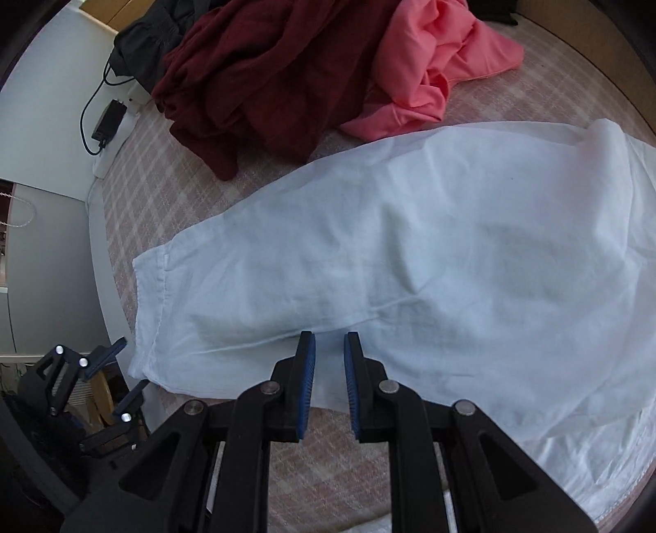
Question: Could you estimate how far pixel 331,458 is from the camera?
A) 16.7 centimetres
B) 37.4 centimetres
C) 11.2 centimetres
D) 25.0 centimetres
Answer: C

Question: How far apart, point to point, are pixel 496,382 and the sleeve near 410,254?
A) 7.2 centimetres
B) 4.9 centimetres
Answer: A

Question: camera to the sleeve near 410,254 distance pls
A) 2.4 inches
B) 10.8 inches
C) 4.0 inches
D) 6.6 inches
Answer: C

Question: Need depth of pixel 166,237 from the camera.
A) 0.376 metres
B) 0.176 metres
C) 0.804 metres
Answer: B

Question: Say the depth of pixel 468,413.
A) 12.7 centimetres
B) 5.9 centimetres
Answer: B

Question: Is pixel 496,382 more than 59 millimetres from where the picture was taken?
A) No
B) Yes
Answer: B

